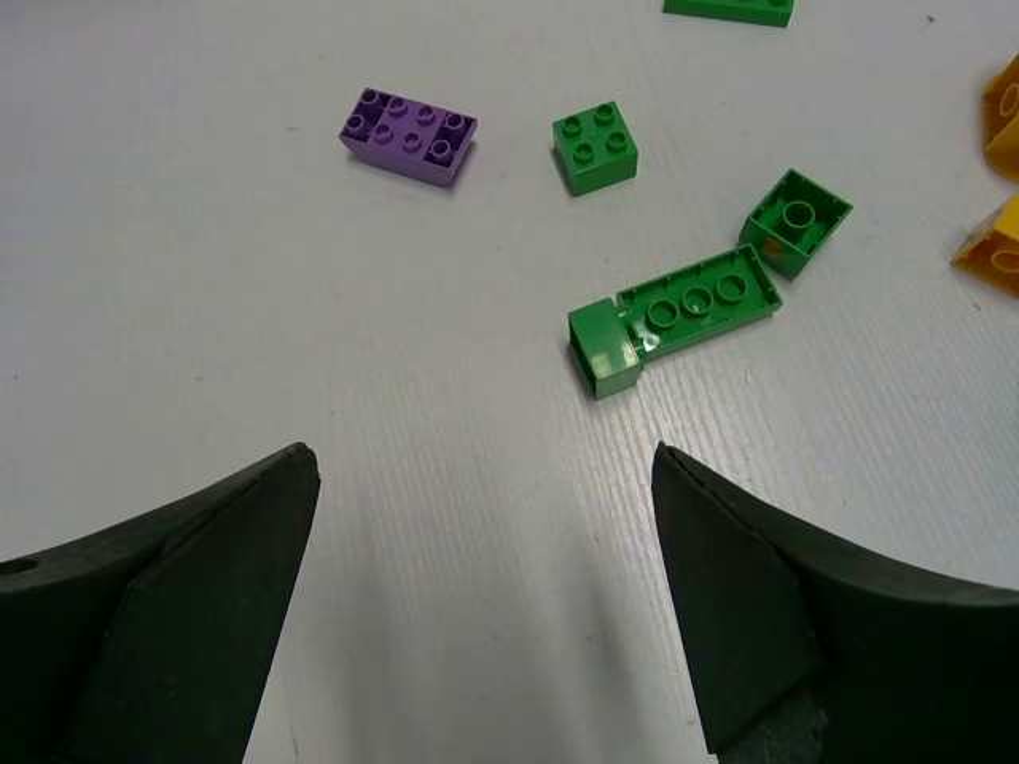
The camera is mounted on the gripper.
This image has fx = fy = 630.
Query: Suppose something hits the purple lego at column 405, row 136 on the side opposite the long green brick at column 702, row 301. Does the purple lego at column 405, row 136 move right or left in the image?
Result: right
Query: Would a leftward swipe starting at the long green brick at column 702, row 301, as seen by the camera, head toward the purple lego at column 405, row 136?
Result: yes
